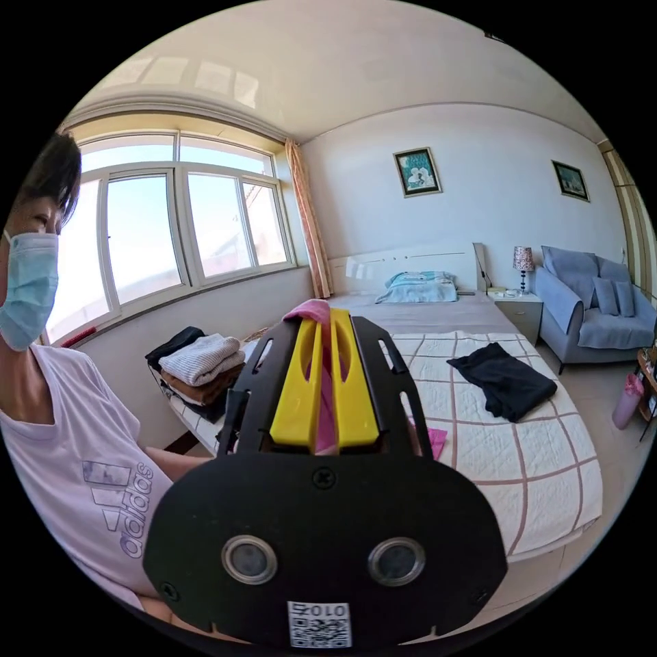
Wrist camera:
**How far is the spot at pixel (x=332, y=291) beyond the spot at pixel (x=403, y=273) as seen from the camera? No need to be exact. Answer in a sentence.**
The extra depth of the spot at pixel (x=332, y=291) over the spot at pixel (x=403, y=273) is 0.5 m.

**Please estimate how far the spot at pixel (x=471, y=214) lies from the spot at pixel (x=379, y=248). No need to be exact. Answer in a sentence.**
A string stretched from the spot at pixel (x=471, y=214) to the spot at pixel (x=379, y=248) would measure 1.2 m.

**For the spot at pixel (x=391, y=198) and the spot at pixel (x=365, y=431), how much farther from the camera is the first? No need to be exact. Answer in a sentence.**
Taking the spot at pixel (x=365, y=431) as the reference, the spot at pixel (x=391, y=198) is farther away by 1.9 m.

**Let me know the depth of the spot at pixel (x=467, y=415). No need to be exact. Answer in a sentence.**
From where the picture was taken, the spot at pixel (x=467, y=415) is about 0.5 m away.

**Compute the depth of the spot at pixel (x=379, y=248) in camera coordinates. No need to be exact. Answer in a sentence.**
The camera sees the spot at pixel (x=379, y=248) at a depth of 2.3 m.

